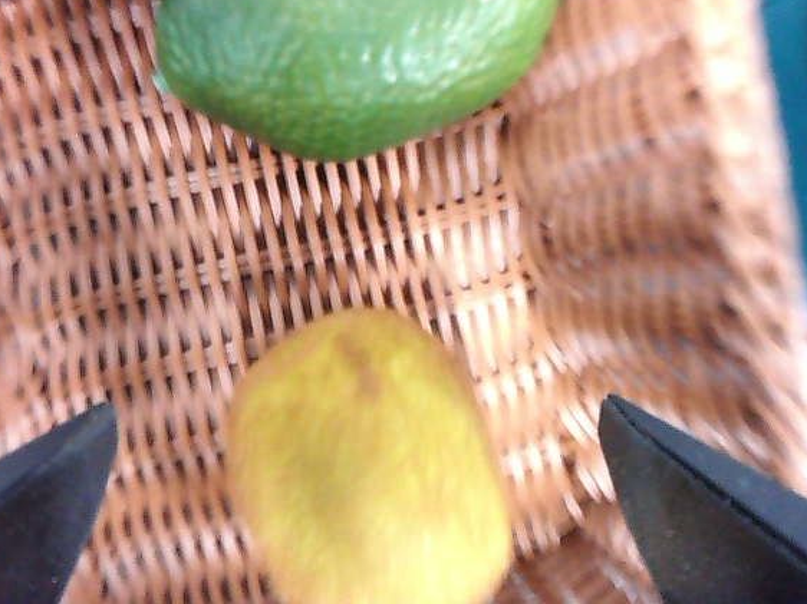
Moving the green fruit located at (x=336, y=36) over to the wicker basket located at (x=99, y=244) requires a horizontal shift in the frame to the left.
Vertical direction in the photo, the wicker basket located at (x=99, y=244) to the green fruit located at (x=336, y=36): up.
